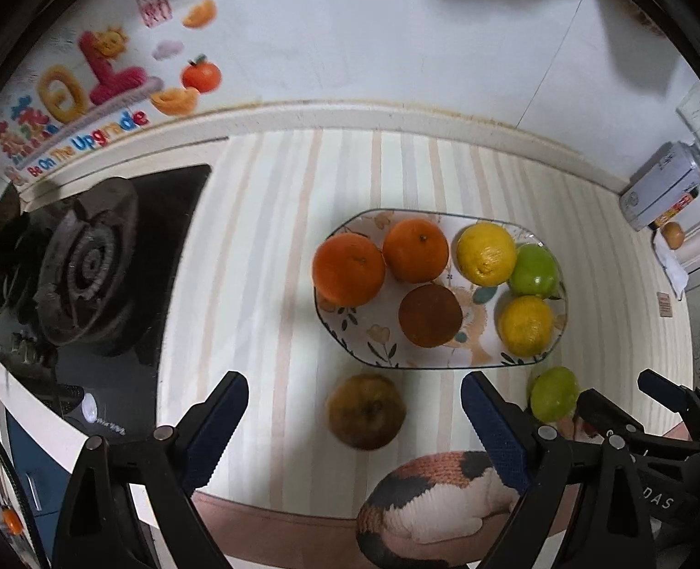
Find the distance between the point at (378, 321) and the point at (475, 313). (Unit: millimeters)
101 millimeters
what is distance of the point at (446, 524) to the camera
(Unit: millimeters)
198 millimeters
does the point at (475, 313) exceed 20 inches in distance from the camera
no
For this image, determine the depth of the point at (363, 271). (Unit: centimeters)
22.5 centimeters
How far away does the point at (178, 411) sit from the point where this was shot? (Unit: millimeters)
237 millimeters
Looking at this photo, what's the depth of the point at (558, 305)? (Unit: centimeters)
25.2 centimeters
